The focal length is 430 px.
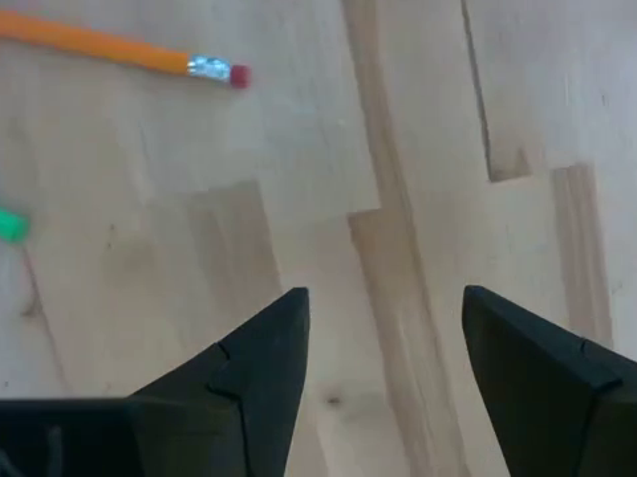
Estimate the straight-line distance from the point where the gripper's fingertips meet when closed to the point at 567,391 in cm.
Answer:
4.9

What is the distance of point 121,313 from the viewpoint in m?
0.170

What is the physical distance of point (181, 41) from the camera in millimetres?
156

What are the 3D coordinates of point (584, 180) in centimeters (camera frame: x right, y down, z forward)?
(10.7, -2.3, 16.4)

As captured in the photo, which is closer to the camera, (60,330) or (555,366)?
(555,366)

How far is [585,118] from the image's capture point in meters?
0.161

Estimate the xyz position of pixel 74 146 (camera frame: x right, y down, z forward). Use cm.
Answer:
(-8.6, -3.3, 16.1)

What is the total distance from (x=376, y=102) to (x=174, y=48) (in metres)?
0.074

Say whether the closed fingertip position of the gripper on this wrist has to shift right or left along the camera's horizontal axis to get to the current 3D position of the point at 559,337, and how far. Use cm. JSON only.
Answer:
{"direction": "right", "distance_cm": 2.4}

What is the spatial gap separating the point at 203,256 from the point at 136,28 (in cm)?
8.4

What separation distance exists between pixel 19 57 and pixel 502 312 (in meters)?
0.175

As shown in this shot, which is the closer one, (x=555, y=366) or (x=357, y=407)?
(x=555, y=366)

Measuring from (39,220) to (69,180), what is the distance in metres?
0.019

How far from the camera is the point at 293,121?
16.0 centimetres

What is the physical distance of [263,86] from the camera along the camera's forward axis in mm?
159

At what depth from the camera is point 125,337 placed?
172 millimetres

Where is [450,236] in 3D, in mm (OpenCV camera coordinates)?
(52, -1, 167)

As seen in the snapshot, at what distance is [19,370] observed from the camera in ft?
0.568

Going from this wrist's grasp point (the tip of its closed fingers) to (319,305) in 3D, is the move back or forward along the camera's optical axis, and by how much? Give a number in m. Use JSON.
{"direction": "forward", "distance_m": 0.063}

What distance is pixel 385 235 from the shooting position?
0.167 meters

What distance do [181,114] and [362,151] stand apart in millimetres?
67

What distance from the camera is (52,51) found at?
0.156 m

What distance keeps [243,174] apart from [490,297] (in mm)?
102

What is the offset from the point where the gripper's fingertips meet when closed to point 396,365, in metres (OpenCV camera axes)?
(0.012, 0.033, 0.067)
